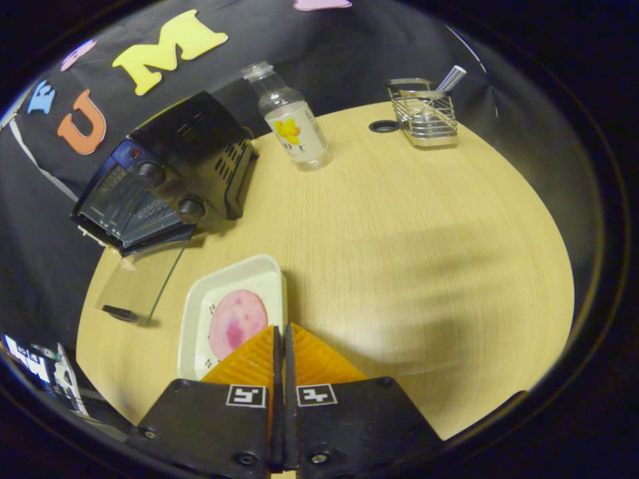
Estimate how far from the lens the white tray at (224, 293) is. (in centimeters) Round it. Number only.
21
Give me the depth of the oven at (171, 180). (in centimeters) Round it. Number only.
20
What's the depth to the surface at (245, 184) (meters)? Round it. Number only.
0.36
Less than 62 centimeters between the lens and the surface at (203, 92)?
Yes.
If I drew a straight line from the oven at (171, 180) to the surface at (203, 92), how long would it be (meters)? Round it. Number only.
0.25
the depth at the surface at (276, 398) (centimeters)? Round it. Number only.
7
